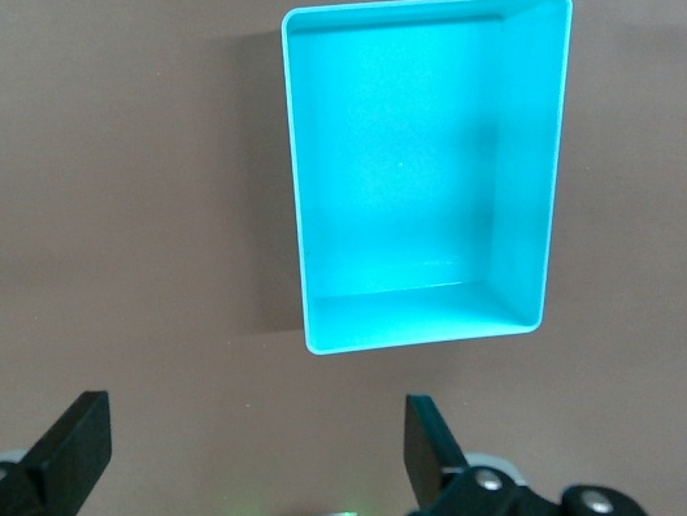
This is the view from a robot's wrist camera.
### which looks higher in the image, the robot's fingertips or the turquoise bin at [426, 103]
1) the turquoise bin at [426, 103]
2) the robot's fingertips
1)

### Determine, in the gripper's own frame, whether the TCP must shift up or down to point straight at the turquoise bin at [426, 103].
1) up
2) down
1)

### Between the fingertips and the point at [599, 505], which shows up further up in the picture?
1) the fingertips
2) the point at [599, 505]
1)

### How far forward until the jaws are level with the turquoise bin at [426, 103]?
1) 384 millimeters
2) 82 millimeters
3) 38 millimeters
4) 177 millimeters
1)

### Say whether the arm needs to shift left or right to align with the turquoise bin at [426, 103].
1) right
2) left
1)

